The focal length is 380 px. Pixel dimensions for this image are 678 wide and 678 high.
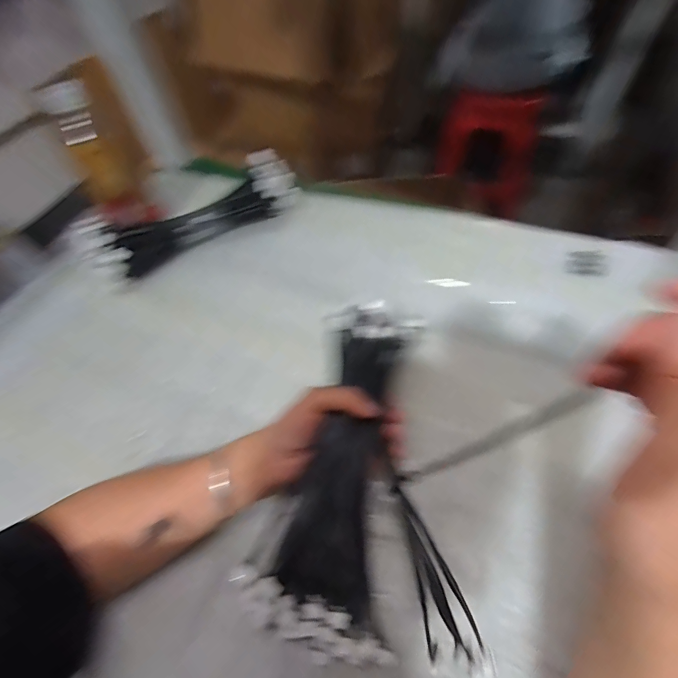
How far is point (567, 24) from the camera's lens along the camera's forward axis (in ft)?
3.75

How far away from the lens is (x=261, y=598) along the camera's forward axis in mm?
261

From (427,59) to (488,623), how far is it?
5.986 feet

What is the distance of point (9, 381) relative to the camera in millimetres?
434

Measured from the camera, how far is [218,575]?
309mm

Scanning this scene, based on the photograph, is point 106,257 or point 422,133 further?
point 422,133

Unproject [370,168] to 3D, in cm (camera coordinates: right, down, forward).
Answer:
(13.8, -74.6, 167.2)

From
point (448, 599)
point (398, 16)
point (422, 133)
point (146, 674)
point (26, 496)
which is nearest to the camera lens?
point (448, 599)

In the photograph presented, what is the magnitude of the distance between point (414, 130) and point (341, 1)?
67.8 centimetres

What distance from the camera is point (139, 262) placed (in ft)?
1.55

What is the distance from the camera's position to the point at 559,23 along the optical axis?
3.752 ft

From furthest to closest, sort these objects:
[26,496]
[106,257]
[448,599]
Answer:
[106,257], [26,496], [448,599]

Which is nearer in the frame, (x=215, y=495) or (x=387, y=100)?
(x=215, y=495)

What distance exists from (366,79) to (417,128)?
0.42 metres

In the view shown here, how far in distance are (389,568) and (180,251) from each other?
0.44 metres

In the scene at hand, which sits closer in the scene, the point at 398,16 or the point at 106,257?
the point at 106,257

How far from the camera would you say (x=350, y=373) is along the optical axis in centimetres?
34.1

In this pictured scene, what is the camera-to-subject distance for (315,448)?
308 millimetres

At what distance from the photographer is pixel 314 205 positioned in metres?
0.50

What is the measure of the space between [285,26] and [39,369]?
1.39m

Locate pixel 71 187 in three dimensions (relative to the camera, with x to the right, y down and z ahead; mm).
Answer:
(-1108, -629, 1588)

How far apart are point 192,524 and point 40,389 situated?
26.0cm

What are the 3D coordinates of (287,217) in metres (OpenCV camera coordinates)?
(-0.070, -0.167, 0.525)
